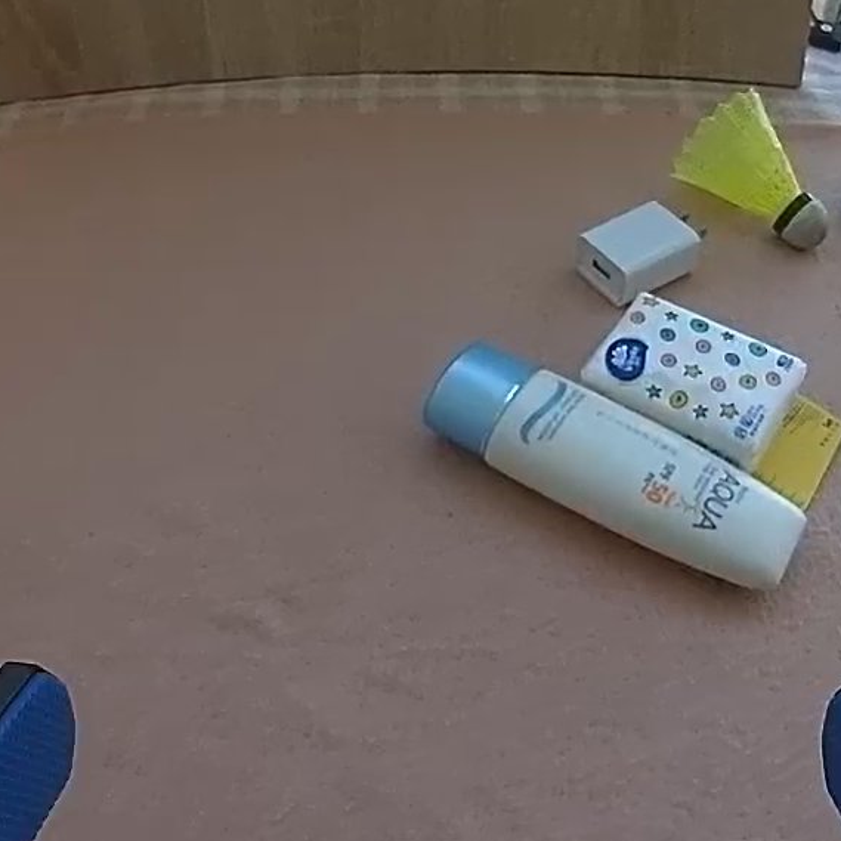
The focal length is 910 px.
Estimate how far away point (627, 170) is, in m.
0.475
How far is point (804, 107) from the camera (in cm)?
52.6
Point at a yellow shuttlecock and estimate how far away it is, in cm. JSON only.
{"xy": [736, 160], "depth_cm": 42.0}
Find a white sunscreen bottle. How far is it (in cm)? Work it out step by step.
Pixel: (538, 427)
Edge pixels: (438, 379), (791, 555)
Apparent span = √((791 − 438)² + (555 − 379)²) = 394 px
Physical span ≈ 14.4 cm
Depth = focal length × physical span / apparent span = 910 × 14.4 / 394 = 33.3 cm
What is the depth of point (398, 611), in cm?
30.9
